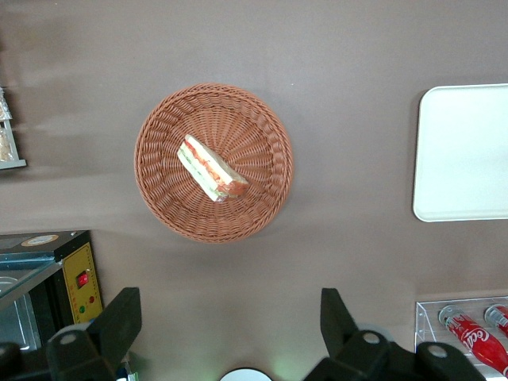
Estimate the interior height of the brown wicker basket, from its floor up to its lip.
1.7 inches

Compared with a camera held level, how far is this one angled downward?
78 deg

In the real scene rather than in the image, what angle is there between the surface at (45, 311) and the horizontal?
2 deg

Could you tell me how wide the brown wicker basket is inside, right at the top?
10.9 inches

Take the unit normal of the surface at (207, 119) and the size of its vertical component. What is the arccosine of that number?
1 deg

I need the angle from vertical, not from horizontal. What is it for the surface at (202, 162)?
51 deg

